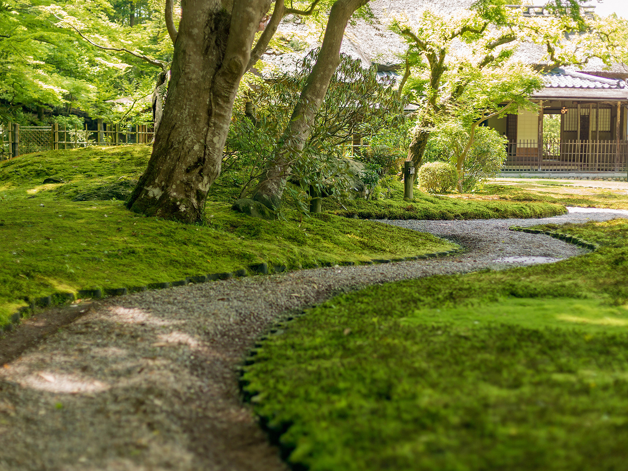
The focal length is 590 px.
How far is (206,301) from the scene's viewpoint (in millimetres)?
4715

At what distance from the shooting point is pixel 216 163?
287 inches

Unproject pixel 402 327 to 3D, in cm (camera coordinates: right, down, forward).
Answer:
(56, 58, 372)

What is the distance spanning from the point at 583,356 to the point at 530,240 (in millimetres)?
5834

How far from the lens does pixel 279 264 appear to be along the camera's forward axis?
20.6 feet

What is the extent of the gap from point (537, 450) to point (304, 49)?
56.2 ft

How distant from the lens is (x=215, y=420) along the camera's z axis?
276 centimetres

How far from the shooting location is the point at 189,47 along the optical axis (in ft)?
23.1

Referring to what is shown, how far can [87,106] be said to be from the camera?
68.7 feet

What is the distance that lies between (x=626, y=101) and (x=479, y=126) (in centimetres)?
1120

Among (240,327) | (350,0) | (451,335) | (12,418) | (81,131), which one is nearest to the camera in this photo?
(12,418)

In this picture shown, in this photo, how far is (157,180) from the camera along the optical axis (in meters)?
7.14

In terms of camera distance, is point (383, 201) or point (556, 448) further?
point (383, 201)

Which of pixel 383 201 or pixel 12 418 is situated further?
pixel 383 201

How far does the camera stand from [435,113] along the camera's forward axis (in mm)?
14578

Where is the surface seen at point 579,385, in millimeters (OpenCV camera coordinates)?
(1196, 674, 2627)

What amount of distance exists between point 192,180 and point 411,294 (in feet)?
11.5

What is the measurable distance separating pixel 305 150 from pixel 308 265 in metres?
1.79

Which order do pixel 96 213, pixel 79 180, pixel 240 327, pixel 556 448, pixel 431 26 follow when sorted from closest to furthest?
pixel 556 448 < pixel 240 327 < pixel 96 213 < pixel 79 180 < pixel 431 26

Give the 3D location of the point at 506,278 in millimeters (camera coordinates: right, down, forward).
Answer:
(1750, 394, 5313)

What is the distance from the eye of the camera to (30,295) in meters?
4.63

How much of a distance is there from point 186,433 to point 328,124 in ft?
23.6
